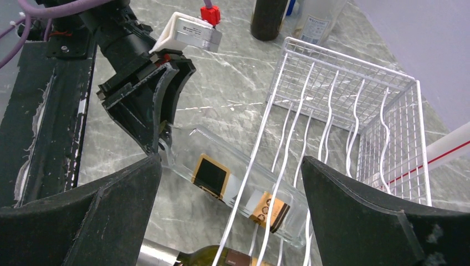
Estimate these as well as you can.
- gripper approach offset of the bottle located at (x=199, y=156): 9 centimeters
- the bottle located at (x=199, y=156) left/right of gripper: left
